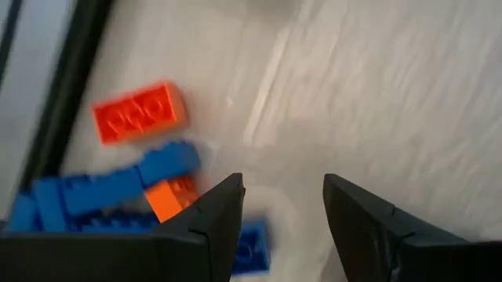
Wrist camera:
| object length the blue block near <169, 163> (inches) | 1.7 |
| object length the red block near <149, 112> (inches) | 2.6 |
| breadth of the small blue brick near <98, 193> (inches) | 0.9 |
